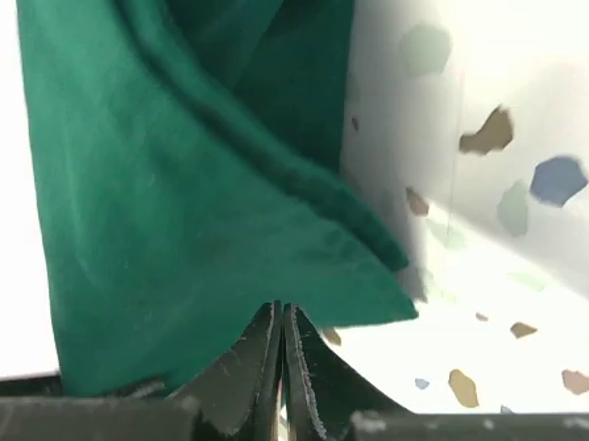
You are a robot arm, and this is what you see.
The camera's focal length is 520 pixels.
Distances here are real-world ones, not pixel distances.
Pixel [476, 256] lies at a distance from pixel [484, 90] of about 2.1 inches.
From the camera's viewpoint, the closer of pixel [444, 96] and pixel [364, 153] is pixel [444, 96].
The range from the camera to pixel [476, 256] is 6.4 inches.
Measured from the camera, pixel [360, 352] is 9.8 inches away.
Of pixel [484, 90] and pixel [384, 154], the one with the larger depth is pixel [384, 154].
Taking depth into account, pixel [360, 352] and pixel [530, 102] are 6.1 inches apart.
